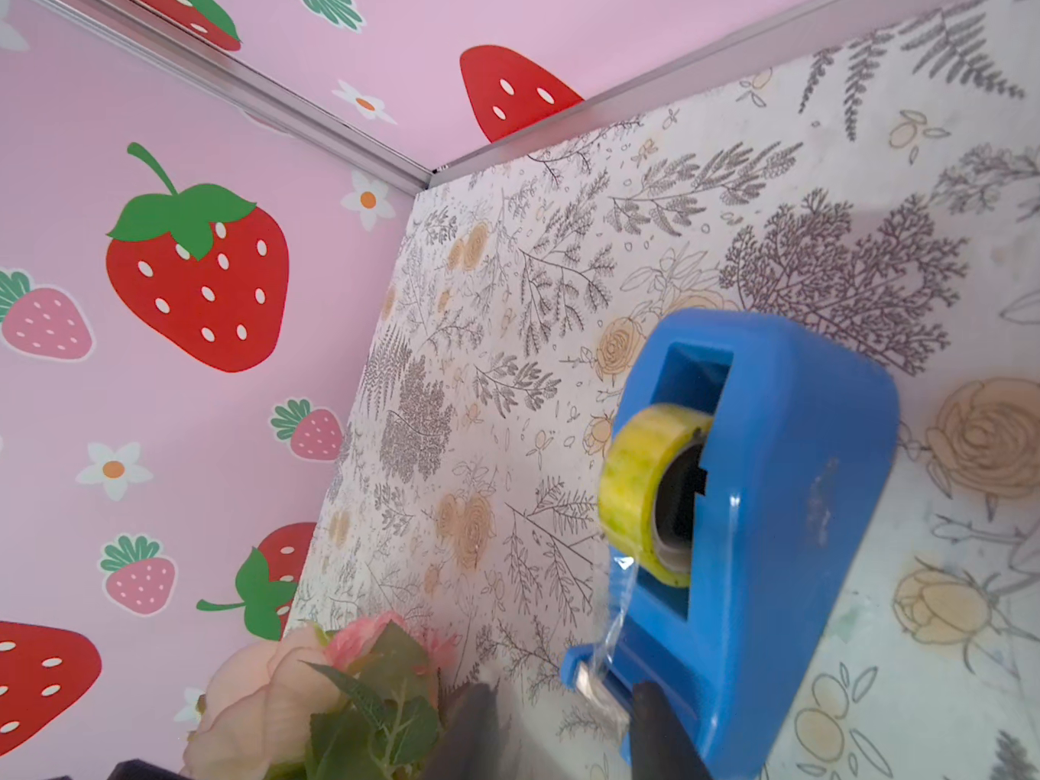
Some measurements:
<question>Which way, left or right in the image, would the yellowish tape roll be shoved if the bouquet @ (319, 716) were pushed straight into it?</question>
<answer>right</answer>
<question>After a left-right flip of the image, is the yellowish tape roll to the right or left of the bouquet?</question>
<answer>left</answer>
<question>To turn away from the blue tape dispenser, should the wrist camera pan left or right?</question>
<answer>left</answer>
